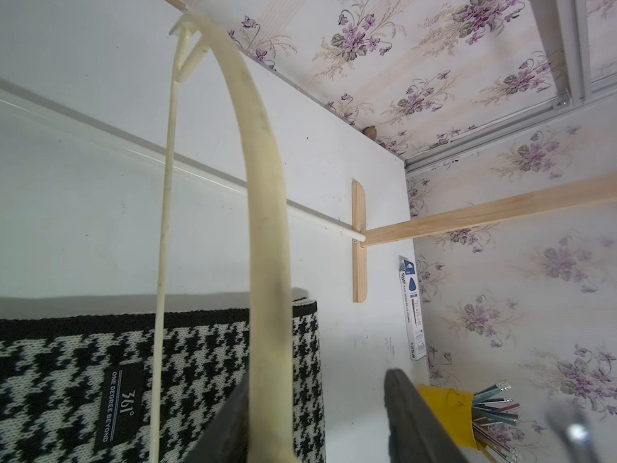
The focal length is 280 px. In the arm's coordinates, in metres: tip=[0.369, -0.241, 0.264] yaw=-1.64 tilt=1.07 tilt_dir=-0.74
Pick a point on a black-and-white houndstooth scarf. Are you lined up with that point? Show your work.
Black-and-white houndstooth scarf: at (21, 376)
Spot straight below the gripper: (127, 341)
Offset right in the image ≈ -0.061 m
Offset up in the image ≈ -0.018 m
Image right, in the arm's axes = (cos(yaw), sin(yaw)) = (cos(-1.64), sin(-1.64)) = (-0.069, -0.998)
Image up, in the arm's axes = (-sin(yaw), cos(yaw)) = (0.998, -0.069)
Move = offset right × image right + offset up × image up = -0.061 × (-0.069, -0.998) + (-0.018) × (0.998, -0.069) = (-0.014, 0.062) m
New position = tip + move = (0.369, -0.241) + (-0.014, 0.062) = (0.355, -0.179) m
Length of the move = √((-0.014)² + 0.062²) = 0.064 m
Lined up (within 0.02 m)? 0.064 ≥ 0.02, so no
